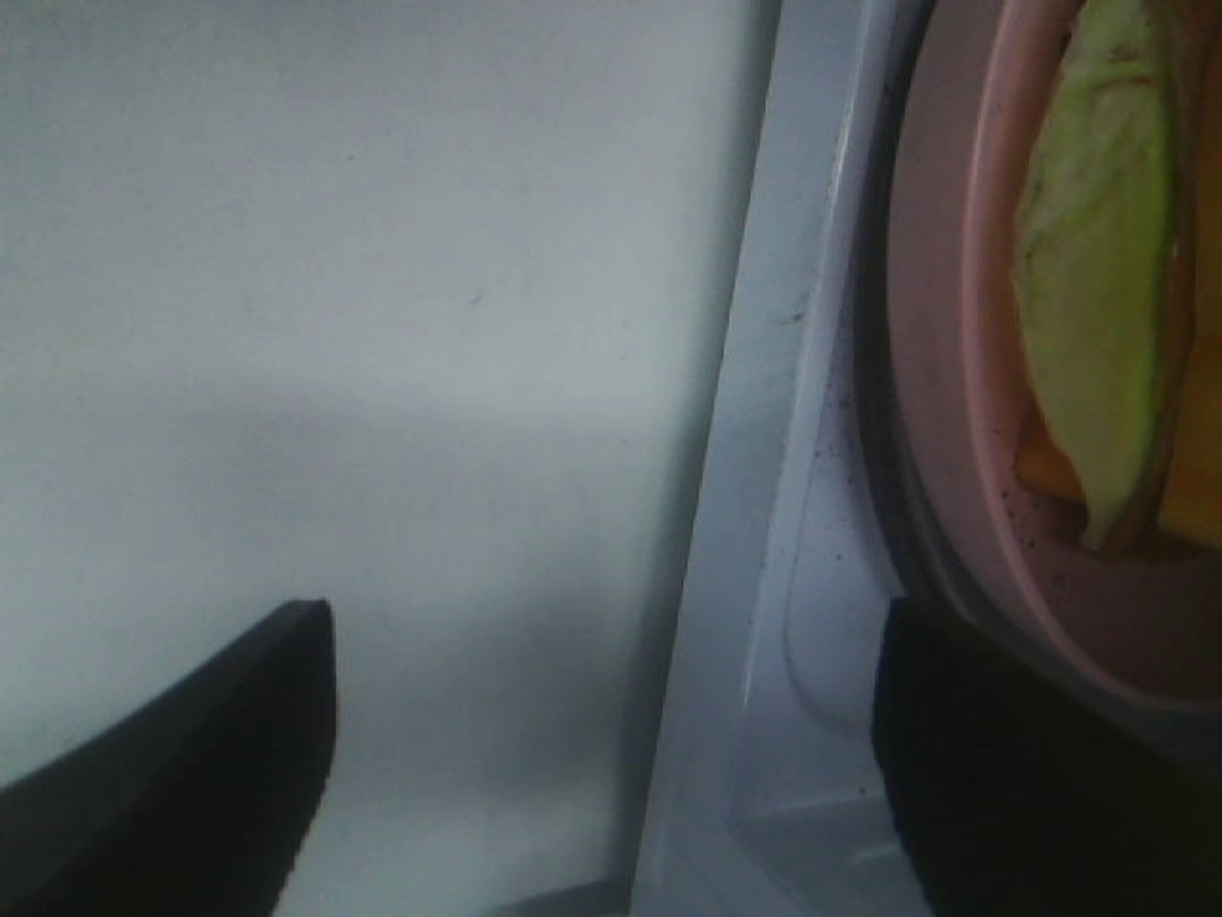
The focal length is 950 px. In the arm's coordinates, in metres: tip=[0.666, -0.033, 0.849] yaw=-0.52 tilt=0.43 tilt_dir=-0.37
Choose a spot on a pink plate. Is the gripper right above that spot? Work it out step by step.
Pink plate: at (1135, 625)
Where the gripper would land: (408, 436)
Gap right in the picture ≈ 0.136 m
Gap up in the picture ≈ -0.037 m
Picture right, in the arm's axes = (cos(yaw), sin(yaw)) = (cos(-0.52), sin(-0.52)) = (0.868, -0.497)
Picture up, in the arm's axes = (-sin(yaw), cos(yaw)) = (0.497, 0.868)
Move = gap right × picture right + gap up × picture up = 0.136 × (0.868, -0.497) + (-0.037) × (0.497, 0.868) = (0.100, -0.100) m
Goal = tip + move = (0.666, -0.033) + (0.100, -0.100) = (0.766, -0.133) m
Length of the move = √(0.100² + (-0.100)²) = 0.141 m
Lined up (within 0.02 m)? 0.141 ≥ 0.02, so no
